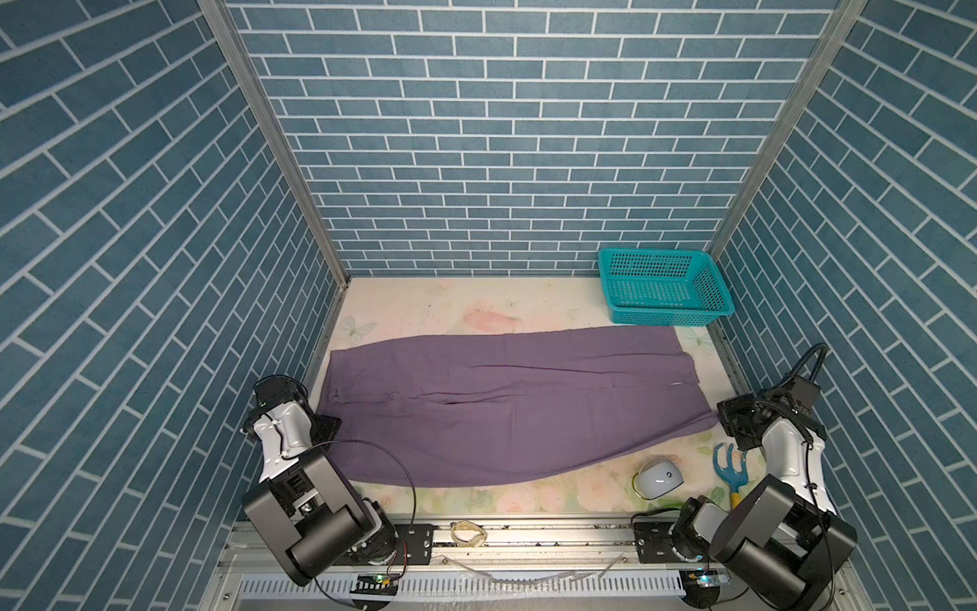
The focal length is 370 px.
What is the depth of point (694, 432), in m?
0.833
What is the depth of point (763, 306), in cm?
97.0
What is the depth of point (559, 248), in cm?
118.4
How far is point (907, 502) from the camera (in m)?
0.621
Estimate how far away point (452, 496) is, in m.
0.813
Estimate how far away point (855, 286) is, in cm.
71.3
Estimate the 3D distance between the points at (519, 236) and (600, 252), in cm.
25.9
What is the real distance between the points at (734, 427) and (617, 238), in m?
0.623
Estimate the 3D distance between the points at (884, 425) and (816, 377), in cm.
11.9
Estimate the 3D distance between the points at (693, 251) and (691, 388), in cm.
46.1
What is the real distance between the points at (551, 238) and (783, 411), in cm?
74.7
